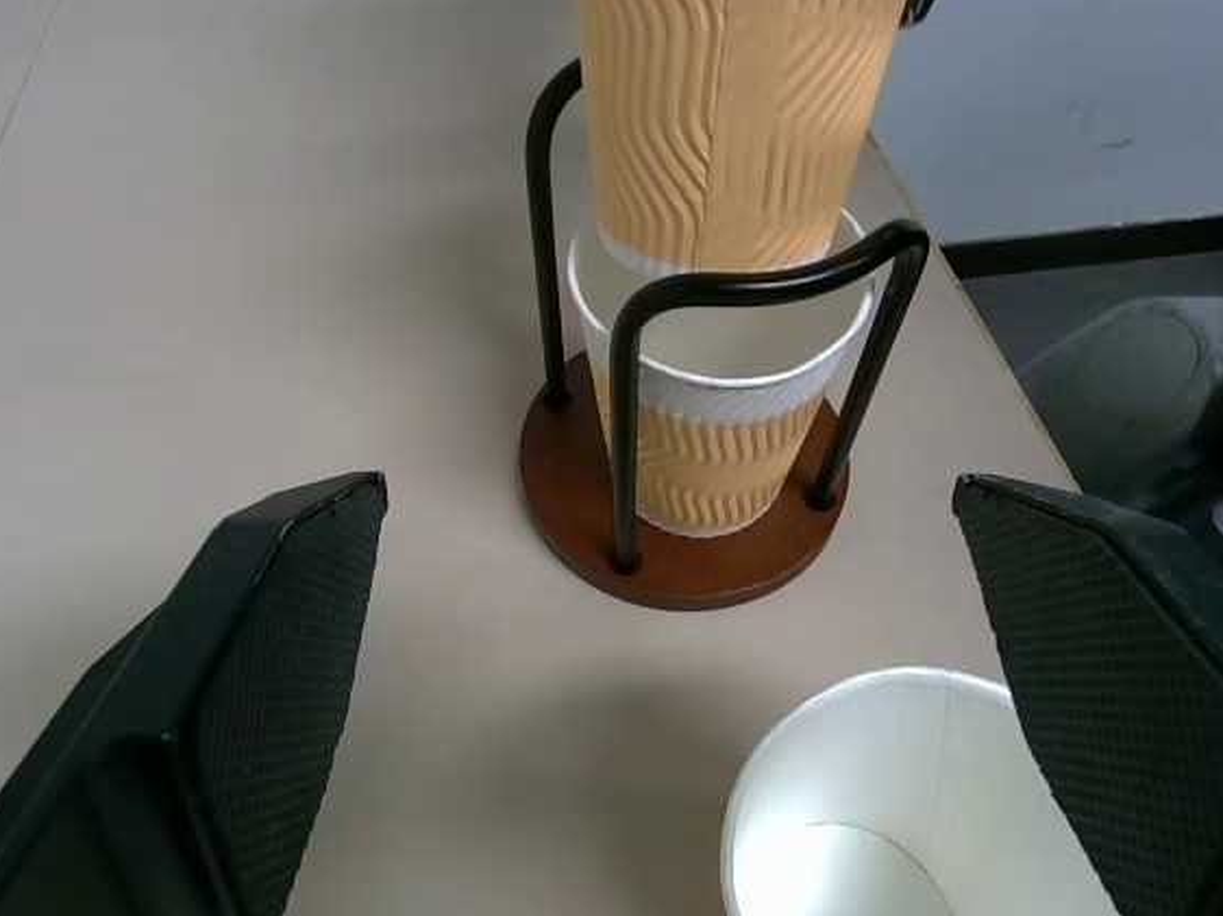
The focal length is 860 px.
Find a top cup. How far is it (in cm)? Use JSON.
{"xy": [740, 27], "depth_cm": 13.5}
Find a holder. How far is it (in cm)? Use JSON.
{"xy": [649, 566], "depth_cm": 25.1}
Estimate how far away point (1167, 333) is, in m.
0.411
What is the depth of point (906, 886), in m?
0.201
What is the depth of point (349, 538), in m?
0.091
